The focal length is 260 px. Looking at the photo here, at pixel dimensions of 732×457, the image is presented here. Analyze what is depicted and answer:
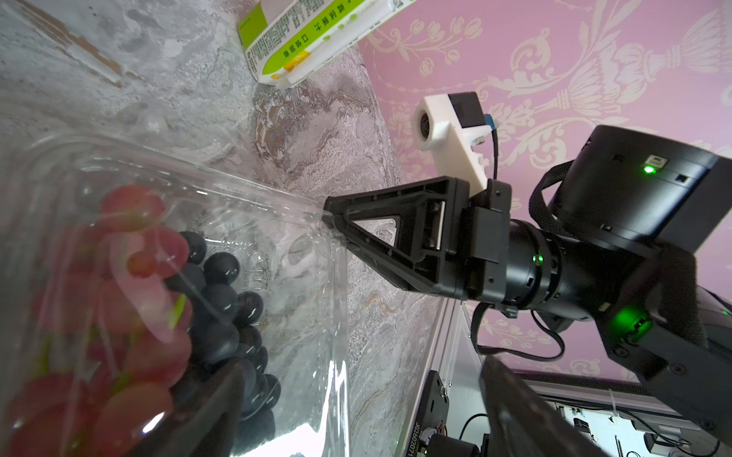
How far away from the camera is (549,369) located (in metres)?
0.57

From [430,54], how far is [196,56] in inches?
13.52

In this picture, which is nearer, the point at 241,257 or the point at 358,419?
the point at 241,257

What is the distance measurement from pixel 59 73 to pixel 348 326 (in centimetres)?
24.7

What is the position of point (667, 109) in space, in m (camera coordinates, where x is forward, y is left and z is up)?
(0.318, -0.378, 0.134)

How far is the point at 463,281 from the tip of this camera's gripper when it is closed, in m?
0.08

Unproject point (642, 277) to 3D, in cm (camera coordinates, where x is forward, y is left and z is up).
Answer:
(15.4, -16.8, -3.0)

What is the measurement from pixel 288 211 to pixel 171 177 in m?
0.08

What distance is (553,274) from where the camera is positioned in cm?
16.3

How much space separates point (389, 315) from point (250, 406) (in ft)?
0.73

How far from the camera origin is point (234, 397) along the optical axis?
8.9 cm

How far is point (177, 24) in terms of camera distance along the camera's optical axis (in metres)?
0.17

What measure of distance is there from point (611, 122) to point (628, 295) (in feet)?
1.00

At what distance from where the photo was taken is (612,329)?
16.3 centimetres

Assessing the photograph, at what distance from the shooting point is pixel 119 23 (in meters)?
0.14

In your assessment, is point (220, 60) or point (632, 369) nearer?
point (632, 369)

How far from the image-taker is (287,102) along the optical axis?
0.24 metres

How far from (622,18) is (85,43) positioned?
1.641 feet

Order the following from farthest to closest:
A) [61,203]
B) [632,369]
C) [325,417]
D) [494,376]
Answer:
[325,417] > [632,369] > [61,203] > [494,376]

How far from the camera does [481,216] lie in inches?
5.53

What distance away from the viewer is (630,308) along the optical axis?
0.16 m

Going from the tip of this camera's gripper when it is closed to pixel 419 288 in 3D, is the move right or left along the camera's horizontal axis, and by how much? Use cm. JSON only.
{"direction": "right", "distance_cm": 3.3}

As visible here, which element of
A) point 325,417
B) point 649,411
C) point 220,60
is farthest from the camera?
point 649,411

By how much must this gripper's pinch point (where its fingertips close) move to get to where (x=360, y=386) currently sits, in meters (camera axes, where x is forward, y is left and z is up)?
(0.161, 0.002, -0.101)

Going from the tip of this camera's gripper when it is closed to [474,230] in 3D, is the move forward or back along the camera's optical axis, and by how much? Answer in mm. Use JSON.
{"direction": "forward", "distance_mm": 44}

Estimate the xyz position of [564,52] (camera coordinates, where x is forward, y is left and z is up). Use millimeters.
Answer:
(335, -264, 212)

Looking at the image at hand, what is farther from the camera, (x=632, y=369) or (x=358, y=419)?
(x=358, y=419)
